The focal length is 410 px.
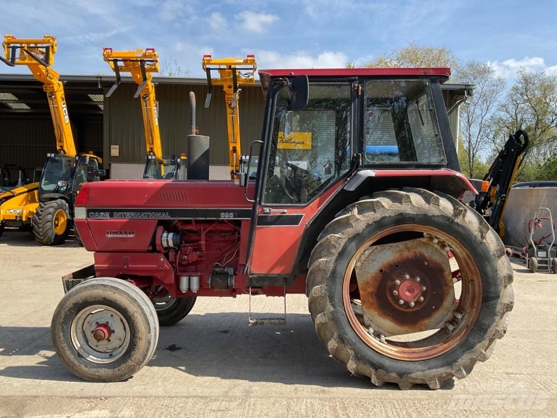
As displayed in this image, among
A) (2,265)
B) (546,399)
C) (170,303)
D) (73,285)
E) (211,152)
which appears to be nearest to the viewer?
(546,399)

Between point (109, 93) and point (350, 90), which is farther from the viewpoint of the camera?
point (109, 93)

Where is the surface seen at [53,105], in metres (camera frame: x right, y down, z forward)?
(-6.25, -2.88, 11.49)

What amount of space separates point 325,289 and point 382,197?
2.62 feet

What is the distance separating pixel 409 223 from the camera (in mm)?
3002

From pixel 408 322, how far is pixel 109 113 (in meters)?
15.8

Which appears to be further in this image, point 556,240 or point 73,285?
point 556,240

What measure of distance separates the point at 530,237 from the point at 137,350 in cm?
766

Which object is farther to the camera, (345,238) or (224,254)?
(224,254)

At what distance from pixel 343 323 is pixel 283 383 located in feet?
2.23

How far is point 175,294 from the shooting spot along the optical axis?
3.66m

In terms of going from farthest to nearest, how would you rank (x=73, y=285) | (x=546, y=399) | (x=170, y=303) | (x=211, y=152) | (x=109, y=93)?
(x=211, y=152) > (x=109, y=93) > (x=170, y=303) > (x=73, y=285) > (x=546, y=399)

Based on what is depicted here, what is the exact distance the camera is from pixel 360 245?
3002 millimetres

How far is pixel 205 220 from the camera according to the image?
3.61 m

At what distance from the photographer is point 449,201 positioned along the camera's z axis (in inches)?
120

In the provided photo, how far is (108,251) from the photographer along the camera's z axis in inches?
142

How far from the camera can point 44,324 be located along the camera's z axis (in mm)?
4484

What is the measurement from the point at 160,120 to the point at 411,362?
1538 centimetres

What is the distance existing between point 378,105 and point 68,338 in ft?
9.74

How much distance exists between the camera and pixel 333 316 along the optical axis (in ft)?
9.71

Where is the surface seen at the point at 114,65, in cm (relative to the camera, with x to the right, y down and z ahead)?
(-449, -392, 1131)

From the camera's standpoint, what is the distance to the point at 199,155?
3732 mm

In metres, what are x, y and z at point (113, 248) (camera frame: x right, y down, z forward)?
(-1.43, 0.34, 3.58)
